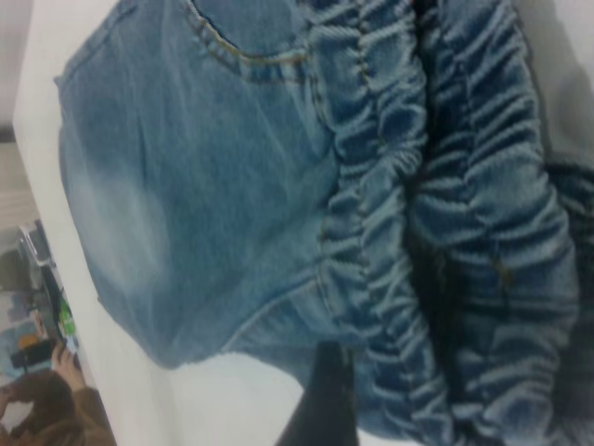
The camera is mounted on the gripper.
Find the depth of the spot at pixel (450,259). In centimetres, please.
approximately 14.8 centimetres
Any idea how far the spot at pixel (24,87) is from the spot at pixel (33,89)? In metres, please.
approximately 0.061 metres
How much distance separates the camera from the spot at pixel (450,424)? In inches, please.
approximately 5.5 inches
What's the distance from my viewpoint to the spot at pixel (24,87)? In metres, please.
approximately 0.725 metres
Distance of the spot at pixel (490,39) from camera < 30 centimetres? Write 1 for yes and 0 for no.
1
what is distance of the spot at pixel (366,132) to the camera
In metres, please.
approximately 0.168 metres
